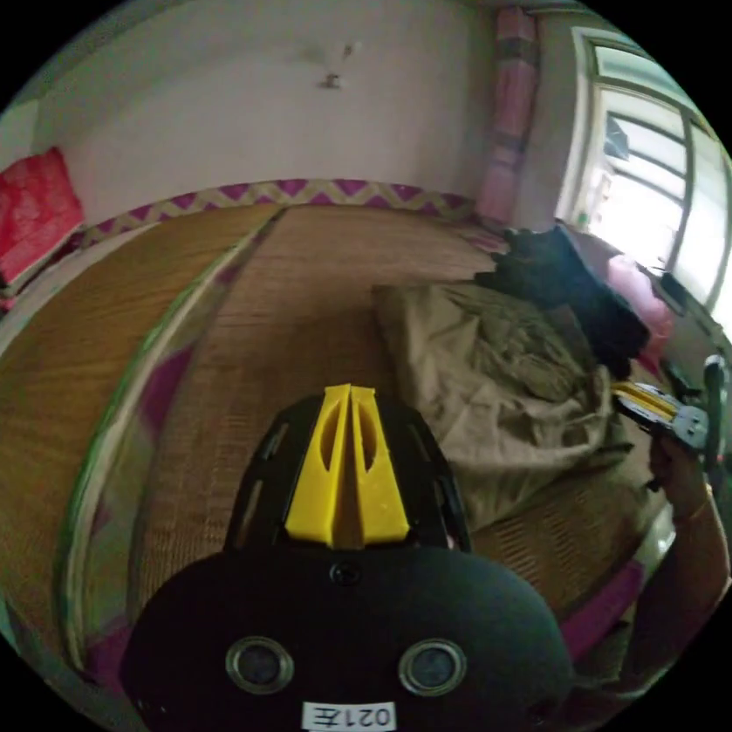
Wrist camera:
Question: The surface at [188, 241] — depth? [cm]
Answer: ~67.3 cm

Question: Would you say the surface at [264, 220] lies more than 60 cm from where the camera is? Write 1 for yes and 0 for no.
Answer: 1

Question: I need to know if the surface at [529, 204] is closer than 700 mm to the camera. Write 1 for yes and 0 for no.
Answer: 0

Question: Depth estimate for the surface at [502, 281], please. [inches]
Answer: ~21.6 in

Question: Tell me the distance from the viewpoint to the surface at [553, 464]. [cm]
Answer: ~20.0 cm

